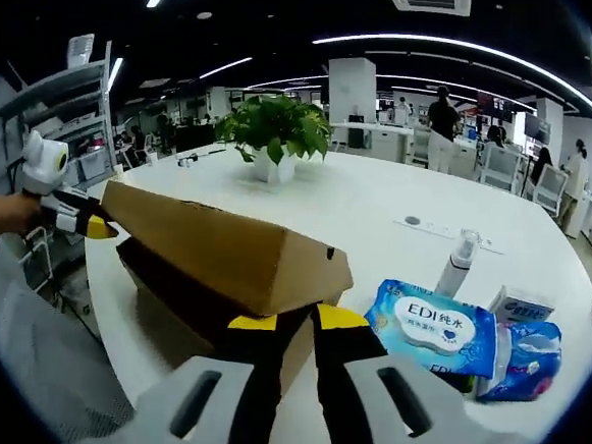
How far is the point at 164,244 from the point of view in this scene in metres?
0.118

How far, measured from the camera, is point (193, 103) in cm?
512.5

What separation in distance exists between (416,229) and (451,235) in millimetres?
91

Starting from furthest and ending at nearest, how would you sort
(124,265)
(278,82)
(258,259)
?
(278,82) → (124,265) → (258,259)

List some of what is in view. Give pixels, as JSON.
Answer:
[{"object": "shoe box", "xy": [191, 297]}]

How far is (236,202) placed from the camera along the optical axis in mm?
580

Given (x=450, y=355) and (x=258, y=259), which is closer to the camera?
(x=258, y=259)

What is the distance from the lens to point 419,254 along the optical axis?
0.353 m

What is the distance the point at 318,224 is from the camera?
46.3 centimetres

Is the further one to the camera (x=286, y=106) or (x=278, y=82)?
(x=278, y=82)

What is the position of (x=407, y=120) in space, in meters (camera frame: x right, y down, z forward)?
(2.728, -2.458, 4.336)

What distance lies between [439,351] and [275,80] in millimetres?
6576

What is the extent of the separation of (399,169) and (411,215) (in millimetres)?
447

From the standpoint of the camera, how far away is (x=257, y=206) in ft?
1.808

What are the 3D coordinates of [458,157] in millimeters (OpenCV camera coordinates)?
(2070, -799, 2079)

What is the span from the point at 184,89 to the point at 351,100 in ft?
15.629

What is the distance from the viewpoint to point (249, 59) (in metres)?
4.103

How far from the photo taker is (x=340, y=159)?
0.973m
